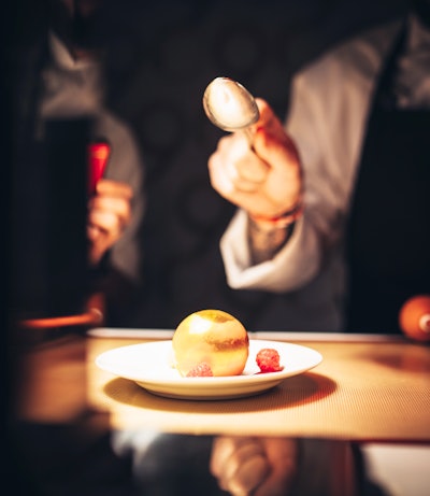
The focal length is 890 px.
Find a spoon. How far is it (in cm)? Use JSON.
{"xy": [230, 105], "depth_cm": 84.9}
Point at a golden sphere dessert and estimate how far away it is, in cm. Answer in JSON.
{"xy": [211, 343], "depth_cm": 79.5}
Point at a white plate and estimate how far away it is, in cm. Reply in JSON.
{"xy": [225, 387], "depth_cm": 77.6}
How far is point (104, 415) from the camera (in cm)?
77.3
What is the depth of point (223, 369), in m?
0.800
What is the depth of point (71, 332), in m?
1.108
